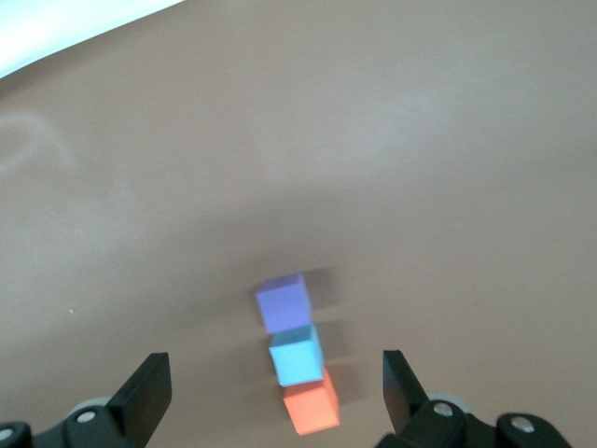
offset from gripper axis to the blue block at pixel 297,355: Right by 0.9 centimetres; down by 7.0 centimetres
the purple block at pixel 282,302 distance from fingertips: 33.5 centimetres
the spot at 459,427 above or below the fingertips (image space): Below
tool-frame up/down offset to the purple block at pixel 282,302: Down by 8.4 centimetres
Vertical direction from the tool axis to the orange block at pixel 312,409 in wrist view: Down
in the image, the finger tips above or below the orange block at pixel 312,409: Above
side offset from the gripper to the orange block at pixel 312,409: Right by 3.1 centimetres
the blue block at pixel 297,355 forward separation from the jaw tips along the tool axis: 14.3 centimetres
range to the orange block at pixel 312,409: 51.4 centimetres
